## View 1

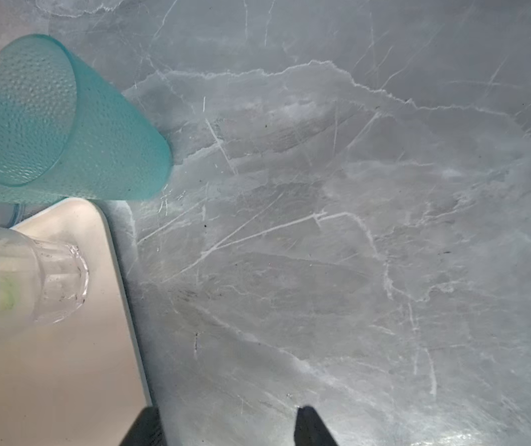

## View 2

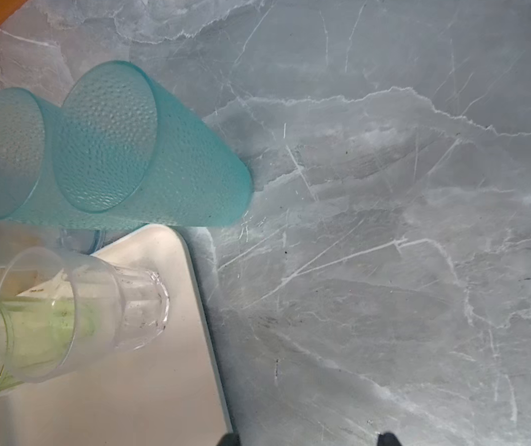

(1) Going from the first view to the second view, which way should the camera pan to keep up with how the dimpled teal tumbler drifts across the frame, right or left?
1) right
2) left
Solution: 1
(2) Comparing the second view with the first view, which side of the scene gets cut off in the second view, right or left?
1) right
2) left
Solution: 1
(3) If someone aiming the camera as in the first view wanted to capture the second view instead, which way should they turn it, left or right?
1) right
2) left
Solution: 2
